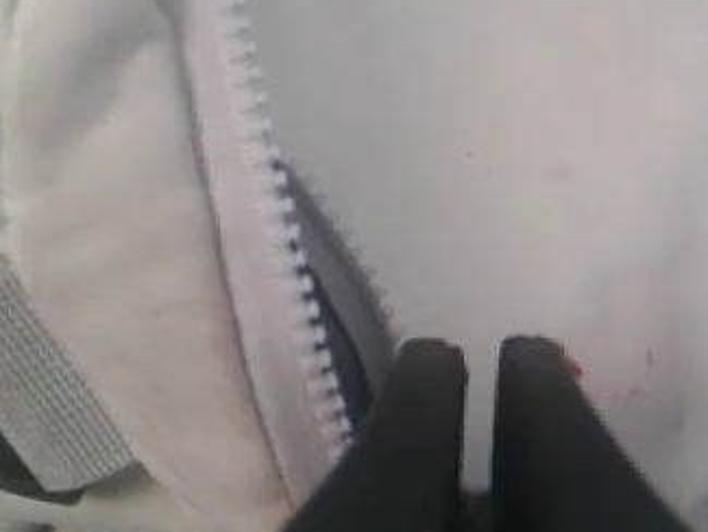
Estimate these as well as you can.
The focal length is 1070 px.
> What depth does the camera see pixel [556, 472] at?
Pixel [556, 472] sits about 88 mm away.
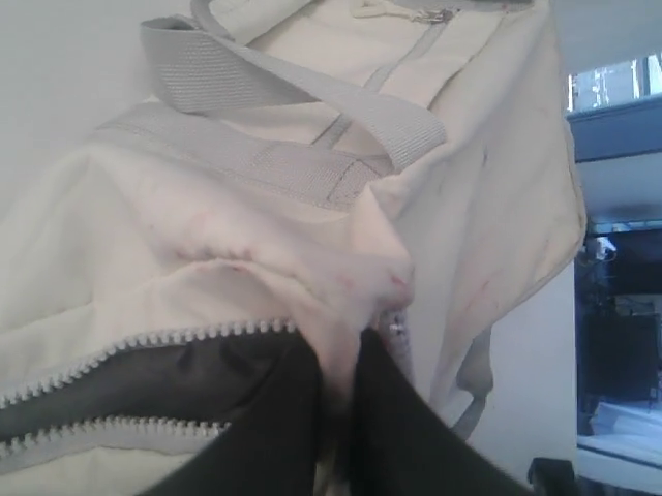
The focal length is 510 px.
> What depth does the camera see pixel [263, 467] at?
Pixel [263, 467] sits about 65 mm away.
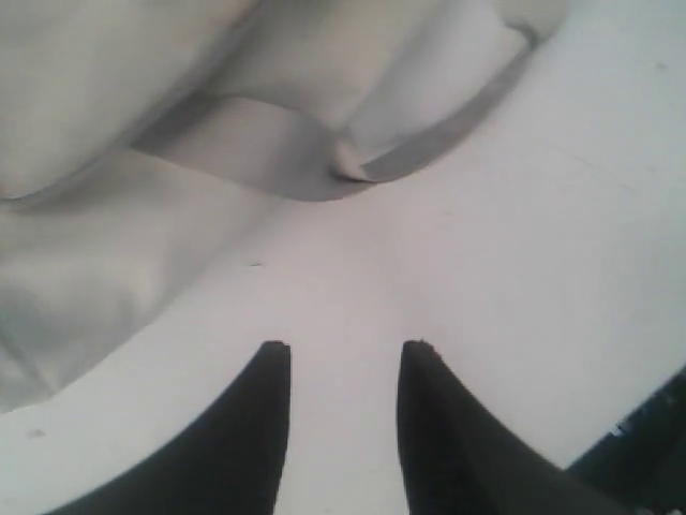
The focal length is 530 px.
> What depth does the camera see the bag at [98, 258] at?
The bag at [98, 258] sits about 201 mm away.
